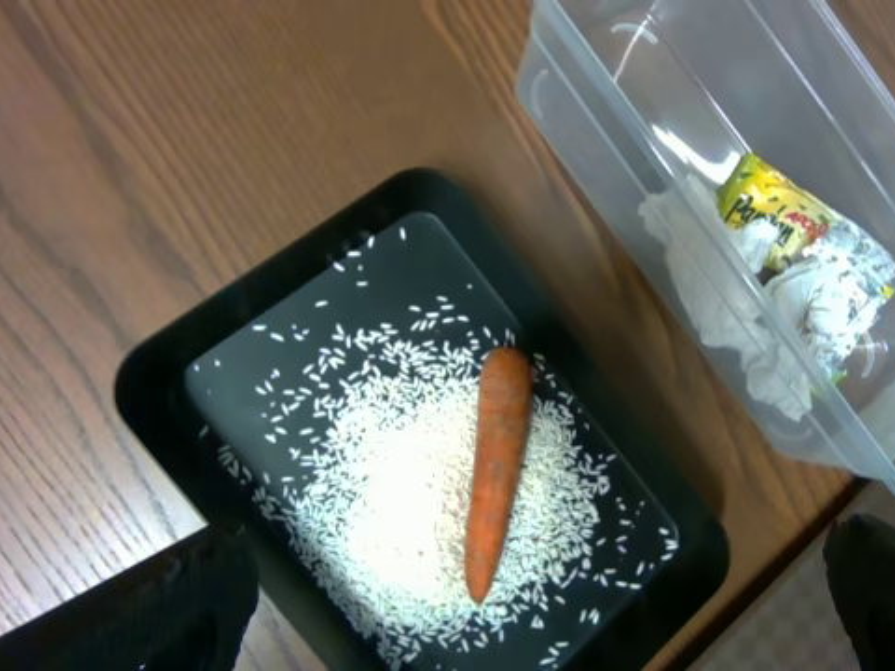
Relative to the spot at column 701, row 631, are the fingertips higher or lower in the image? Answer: Higher.
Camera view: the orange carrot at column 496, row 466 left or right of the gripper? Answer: Left.
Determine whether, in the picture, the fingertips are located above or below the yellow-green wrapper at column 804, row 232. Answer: Below.
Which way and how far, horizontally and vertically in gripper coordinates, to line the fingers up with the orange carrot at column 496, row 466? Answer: Left 0.021 metres / down 0.124 metres.
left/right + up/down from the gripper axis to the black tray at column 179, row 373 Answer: Left 0.178 metres / down 0.076 metres.
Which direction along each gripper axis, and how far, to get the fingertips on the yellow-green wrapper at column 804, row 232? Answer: Right 0.156 metres / down 0.028 metres / forward 0.274 metres.
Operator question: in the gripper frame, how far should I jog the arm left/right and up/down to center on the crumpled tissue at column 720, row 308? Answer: Right 0.095 metres / down 0.052 metres.
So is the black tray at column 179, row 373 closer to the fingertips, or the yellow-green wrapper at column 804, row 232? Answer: The black tray.
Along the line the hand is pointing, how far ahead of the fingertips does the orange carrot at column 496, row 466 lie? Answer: 0.179 metres.
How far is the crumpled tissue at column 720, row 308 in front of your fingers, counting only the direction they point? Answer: 0.218 metres.
